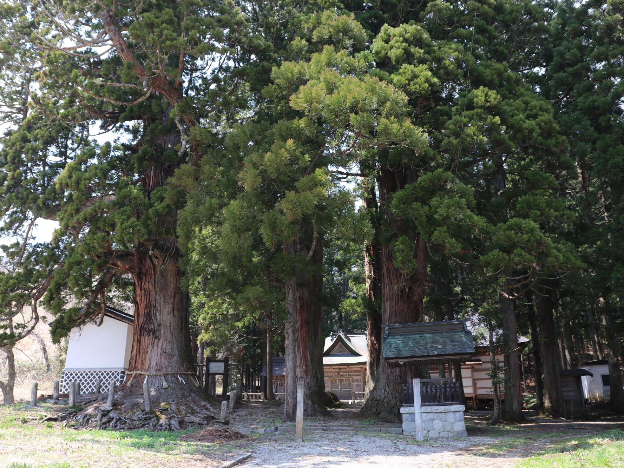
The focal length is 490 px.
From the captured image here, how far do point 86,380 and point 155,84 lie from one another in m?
11.4

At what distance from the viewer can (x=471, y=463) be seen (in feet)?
22.3

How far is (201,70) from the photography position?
14.0 metres

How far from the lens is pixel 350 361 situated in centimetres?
2575

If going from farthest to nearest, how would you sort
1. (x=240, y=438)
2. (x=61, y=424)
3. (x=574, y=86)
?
(x=574, y=86) > (x=61, y=424) > (x=240, y=438)

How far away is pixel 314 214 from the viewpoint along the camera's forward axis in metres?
10.2

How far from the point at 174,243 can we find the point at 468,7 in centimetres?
1014

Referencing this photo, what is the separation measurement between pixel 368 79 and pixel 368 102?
23.1 inches

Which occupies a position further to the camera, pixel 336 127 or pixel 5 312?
pixel 5 312

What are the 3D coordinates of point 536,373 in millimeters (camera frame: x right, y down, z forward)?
(8958, 5541, 19291)

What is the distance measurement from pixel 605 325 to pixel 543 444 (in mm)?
8031

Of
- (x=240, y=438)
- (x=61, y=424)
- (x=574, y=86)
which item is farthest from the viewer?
(x=574, y=86)

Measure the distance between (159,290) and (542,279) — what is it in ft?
37.2

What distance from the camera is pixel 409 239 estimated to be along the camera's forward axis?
11.3 m

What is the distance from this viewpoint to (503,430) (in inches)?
447

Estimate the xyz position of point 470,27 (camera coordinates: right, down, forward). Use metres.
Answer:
(4.28, -5.58, 13.12)

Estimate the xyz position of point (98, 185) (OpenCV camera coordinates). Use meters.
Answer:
(-5.37, -1.23, 12.32)

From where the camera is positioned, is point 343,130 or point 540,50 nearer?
point 343,130

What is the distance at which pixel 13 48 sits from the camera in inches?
469

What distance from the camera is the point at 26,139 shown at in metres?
13.6

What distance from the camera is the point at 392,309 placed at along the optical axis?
12775mm

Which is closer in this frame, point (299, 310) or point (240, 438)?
point (240, 438)

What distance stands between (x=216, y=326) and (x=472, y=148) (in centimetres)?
1254
